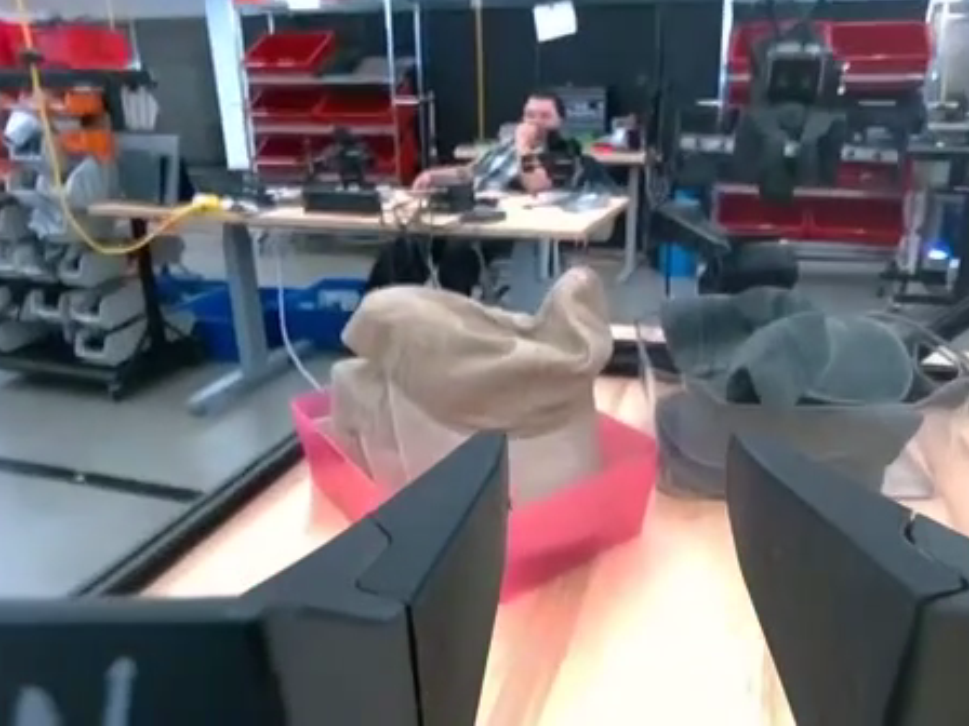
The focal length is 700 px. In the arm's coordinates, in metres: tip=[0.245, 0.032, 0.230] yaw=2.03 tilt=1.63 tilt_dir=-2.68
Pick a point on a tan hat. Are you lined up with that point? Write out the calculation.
Tan hat: at (476, 370)
Spot straight below the gripper: below the image
Gap right in the image ≈ -0.059 m
Gap up in the image ≈ 0.334 m
Image right, in the arm's axes = (cos(yaw), sin(yaw)) = (cos(2.03), sin(2.03)) = (-0.443, 0.896)
Image up, in the arm's axes = (-sin(yaw), cos(yaw)) = (-0.896, -0.443)
Move = gap right · image right + gap up · image up = -0.059 · (-0.443, 0.896) + 0.334 · (-0.896, -0.443) = (-0.273, -0.201) m
Goal = tip + move = (0.245, 0.032) + (-0.273, -0.201) = (-0.028, -0.169) m
Length of the move = √((-0.273)² + (-0.201)²) = 0.339 m
Lined up (within 0.02 m)? 0.339 ≥ 0.02, so no
